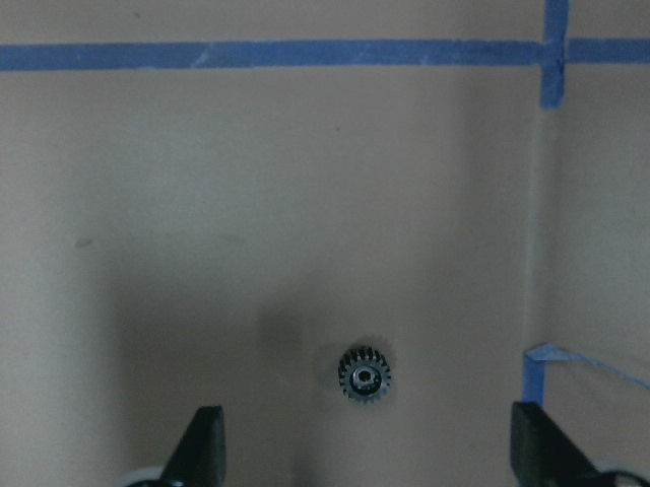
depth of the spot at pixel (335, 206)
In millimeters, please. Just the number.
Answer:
194
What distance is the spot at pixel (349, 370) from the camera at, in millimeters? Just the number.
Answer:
199
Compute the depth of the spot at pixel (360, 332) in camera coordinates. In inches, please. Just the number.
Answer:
8.0
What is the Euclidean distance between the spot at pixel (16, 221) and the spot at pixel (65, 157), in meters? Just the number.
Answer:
0.034
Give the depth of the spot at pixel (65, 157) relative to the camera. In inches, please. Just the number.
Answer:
7.4
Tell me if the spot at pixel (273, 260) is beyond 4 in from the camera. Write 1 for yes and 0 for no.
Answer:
1
